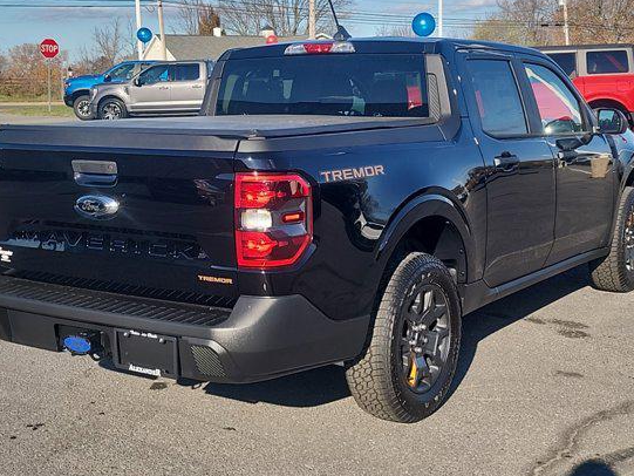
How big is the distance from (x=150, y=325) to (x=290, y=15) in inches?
2812

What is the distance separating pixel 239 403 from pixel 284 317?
119cm

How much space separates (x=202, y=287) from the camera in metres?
3.32

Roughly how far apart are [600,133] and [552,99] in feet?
1.89

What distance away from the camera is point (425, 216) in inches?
153

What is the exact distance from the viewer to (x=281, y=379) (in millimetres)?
4551

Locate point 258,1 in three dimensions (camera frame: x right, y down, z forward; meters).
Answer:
(-5.21, -20.99, 72.39)

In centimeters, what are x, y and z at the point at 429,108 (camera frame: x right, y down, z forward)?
(60, -69, 437)

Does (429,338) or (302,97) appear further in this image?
(302,97)

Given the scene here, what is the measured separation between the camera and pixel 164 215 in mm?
3337

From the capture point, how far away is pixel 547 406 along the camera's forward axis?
4.19m

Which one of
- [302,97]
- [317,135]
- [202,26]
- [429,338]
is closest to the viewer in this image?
[317,135]

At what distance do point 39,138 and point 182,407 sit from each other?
1.51m

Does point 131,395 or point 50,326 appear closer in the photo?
point 50,326

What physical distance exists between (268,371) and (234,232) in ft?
1.91

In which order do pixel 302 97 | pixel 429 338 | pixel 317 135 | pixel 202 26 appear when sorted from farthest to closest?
pixel 202 26 > pixel 302 97 > pixel 429 338 > pixel 317 135

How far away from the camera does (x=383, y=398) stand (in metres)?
3.75

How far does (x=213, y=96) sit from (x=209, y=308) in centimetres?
244

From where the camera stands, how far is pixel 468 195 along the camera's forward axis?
424 cm

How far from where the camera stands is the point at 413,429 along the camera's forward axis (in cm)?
391

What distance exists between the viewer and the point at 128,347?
3405mm

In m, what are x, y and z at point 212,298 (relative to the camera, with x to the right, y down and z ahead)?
(-0.42, 0.25, 3.34)

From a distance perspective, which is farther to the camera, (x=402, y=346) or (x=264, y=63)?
(x=264, y=63)
